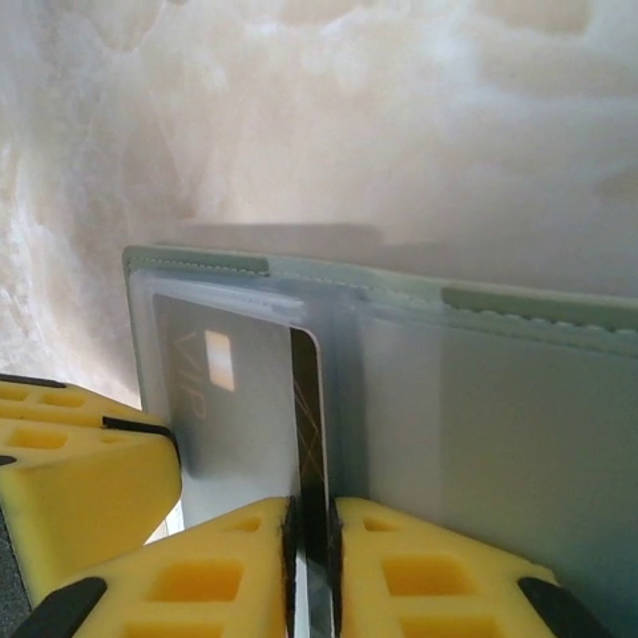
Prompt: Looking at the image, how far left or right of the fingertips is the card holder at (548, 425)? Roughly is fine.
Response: right: 30 millimeters

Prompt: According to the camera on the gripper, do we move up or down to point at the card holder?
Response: up

